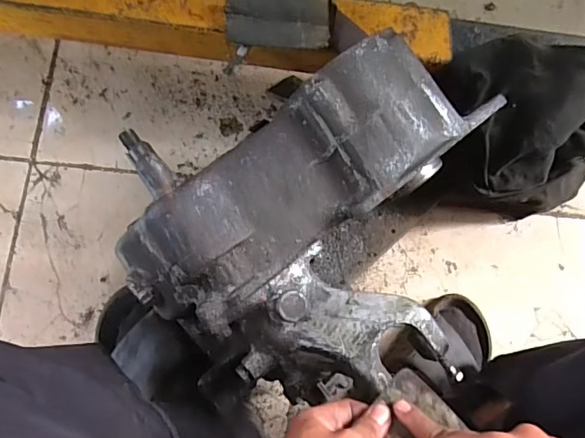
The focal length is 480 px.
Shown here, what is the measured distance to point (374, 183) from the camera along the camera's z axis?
1.390 ft

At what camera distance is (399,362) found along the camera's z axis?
56.8 centimetres

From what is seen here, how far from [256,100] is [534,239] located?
444 mm

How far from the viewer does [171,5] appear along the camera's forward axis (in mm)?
528

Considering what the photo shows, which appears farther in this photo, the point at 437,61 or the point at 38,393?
the point at 437,61

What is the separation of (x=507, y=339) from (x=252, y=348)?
38.8 cm

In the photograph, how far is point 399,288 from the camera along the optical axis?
657mm

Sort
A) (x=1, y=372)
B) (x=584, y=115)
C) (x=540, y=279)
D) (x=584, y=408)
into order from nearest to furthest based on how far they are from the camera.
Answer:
(x=1, y=372) < (x=584, y=408) < (x=584, y=115) < (x=540, y=279)

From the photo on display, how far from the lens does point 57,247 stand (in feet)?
2.14

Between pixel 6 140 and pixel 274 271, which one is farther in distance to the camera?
pixel 6 140

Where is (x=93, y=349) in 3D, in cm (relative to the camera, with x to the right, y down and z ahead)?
(-20.5, 13.5, 50.0)

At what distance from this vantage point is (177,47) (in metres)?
0.56

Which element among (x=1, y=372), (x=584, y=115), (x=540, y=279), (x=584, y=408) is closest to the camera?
(x=1, y=372)

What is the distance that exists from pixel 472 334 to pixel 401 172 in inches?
11.85

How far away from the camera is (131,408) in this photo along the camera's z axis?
1.421ft

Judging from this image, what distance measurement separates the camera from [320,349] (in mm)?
403

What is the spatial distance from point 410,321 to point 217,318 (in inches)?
6.68

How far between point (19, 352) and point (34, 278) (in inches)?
12.02

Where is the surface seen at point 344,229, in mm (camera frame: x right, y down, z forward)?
(66, 13, 604)

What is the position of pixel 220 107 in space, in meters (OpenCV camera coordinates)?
(-0.103, -0.160, 0.683)

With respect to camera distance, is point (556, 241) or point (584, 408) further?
point (556, 241)

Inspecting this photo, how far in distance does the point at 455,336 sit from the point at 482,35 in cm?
36.4

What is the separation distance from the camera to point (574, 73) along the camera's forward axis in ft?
1.59
